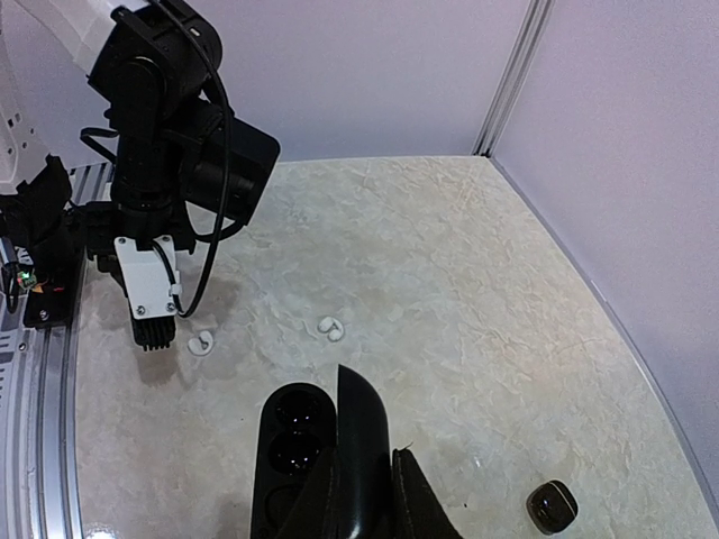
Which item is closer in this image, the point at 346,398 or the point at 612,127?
the point at 346,398

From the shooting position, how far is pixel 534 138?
2.123 feet

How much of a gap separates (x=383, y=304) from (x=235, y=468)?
0.808 feet

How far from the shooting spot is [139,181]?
9.98 inches

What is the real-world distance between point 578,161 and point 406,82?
1.071 ft

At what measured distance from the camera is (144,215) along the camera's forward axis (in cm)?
27.5

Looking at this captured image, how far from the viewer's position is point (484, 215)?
60.1 centimetres

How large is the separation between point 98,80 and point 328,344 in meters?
0.325

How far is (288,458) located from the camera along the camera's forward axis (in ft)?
0.335

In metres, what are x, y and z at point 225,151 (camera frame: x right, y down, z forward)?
(-0.090, -0.078, 0.237)

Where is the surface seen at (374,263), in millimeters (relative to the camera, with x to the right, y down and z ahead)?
(17, -6, 490)

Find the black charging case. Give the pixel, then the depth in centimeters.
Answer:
(294, 438), 10.5 centimeters

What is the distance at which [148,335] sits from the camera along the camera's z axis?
0.268 metres

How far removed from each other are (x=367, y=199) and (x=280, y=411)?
48.6 centimetres

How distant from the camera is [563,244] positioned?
0.616m

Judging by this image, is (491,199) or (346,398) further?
(491,199)

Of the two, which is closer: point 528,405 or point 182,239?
point 182,239

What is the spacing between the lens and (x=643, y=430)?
15.02 inches
